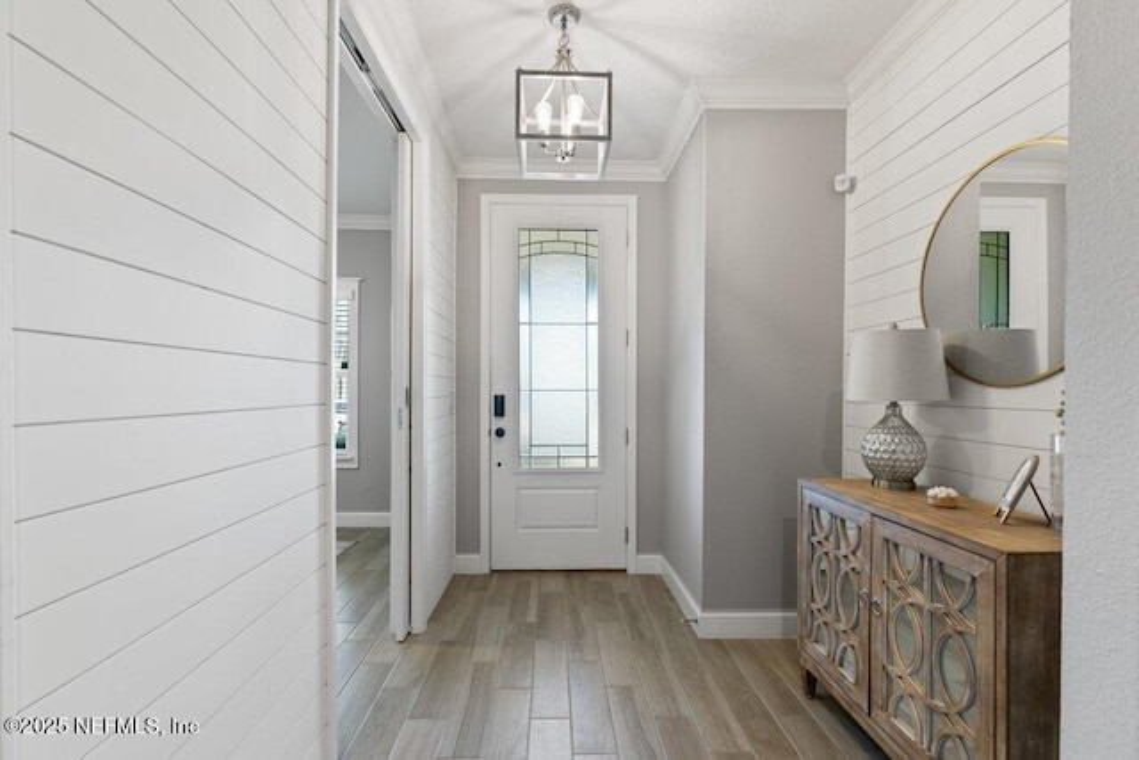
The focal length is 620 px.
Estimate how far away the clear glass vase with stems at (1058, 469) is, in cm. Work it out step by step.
Opposite edges: (1060, 389), (1058, 531)
True size ≈ 35.5 cm
Size in the image = √((1060 - 1058)² + (531 - 389)²) = 142 px
Distance = focal length × true size / size in the image = 620 × 35.5 / 142 = 155.0 cm
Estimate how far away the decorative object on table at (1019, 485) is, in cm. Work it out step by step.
Opposite edges: (1038, 455), (1001, 523)
True size ≈ 20.3 cm
Size in the image = √((1038 - 1001)² + (523 - 455)²) = 77 px
Distance = focal length × true size / size in the image = 620 × 20.3 / 77 = 163.5 cm
